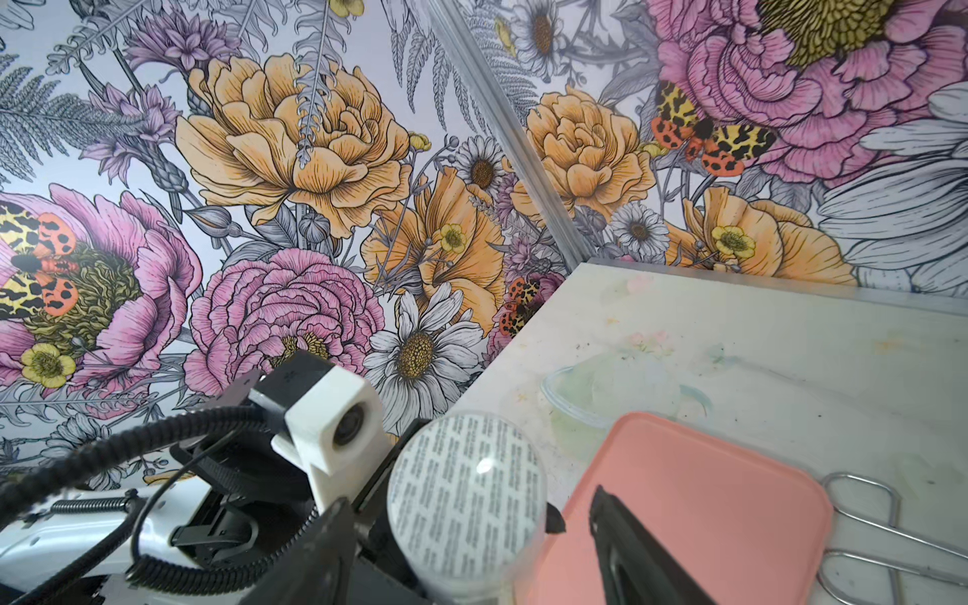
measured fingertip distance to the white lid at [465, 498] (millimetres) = 5
